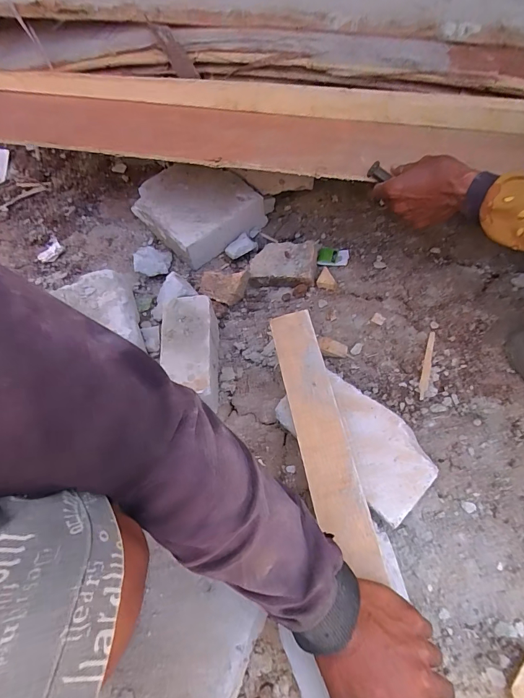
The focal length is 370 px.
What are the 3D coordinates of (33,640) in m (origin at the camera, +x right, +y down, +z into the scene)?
(-0.081, 0.103, 0.131)

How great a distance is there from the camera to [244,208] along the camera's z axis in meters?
0.747

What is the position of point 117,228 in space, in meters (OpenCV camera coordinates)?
(-0.333, -0.280, 0.858)

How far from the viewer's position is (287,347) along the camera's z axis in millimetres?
476

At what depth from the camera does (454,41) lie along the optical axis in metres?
0.652

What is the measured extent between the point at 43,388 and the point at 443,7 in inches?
36.81

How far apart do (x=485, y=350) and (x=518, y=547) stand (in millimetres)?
269

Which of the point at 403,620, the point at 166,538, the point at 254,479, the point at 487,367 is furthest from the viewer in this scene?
the point at 487,367

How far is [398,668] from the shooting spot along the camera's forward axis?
0.298m

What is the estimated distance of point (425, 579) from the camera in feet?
1.451

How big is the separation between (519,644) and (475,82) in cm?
81.9

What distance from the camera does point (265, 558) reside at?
260 mm

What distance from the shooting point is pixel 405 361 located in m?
0.588

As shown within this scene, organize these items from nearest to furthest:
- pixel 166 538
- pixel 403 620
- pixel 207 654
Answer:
pixel 166 538, pixel 403 620, pixel 207 654

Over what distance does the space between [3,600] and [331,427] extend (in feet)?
1.108

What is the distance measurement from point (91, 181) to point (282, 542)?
1.066 metres

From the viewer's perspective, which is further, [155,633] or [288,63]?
[288,63]

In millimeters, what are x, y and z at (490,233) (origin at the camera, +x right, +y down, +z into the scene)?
(269, -136, 436)

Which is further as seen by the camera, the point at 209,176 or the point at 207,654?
the point at 209,176

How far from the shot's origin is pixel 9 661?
0.126m

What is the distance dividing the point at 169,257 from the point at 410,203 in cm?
48.9

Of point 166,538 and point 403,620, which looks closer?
point 166,538

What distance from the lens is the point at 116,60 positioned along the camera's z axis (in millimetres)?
868
